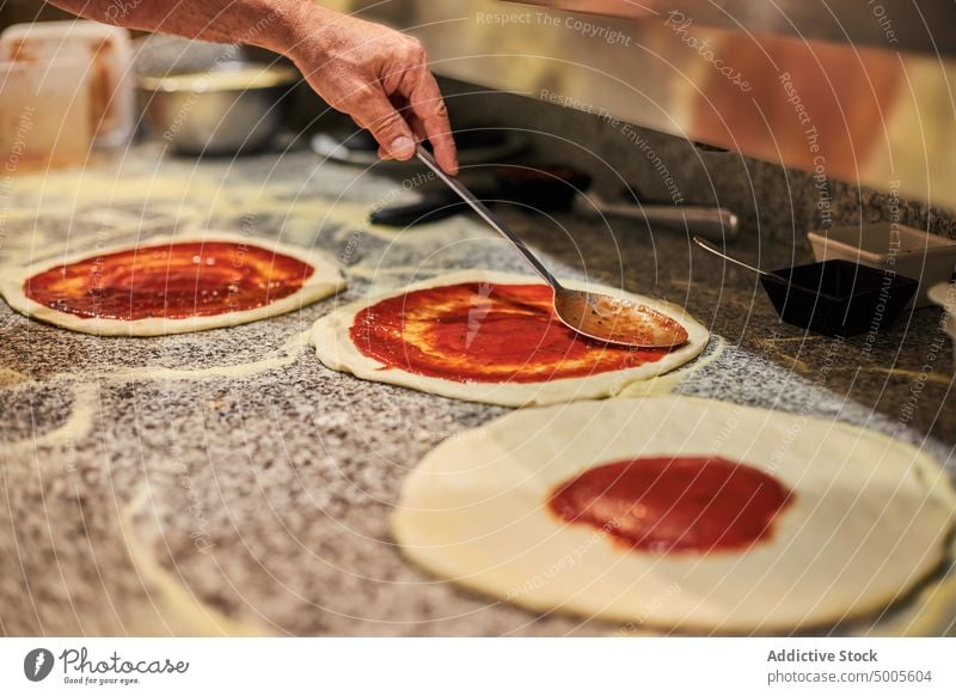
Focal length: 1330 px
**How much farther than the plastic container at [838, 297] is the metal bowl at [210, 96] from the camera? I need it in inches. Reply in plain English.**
Measured from the camera, the metal bowl at [210, 96] sits behind the plastic container at [838, 297] by 22 in.

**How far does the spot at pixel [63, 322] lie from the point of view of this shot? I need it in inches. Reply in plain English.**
Seen from the camera, the spot at pixel [63, 322] lies at a depth of 41 in.

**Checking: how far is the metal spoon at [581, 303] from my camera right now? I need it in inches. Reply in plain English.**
The distance from the camera to the metal spoon at [581, 303] comes out to 41 in.

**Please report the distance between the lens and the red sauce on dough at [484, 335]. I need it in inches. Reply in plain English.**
Seen from the camera, the red sauce on dough at [484, 335] lies at a depth of 40 in.

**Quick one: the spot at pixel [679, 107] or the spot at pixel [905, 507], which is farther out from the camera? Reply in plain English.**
Comparing the spot at pixel [679, 107] and the spot at pixel [905, 507], the more distant object is the spot at pixel [679, 107].

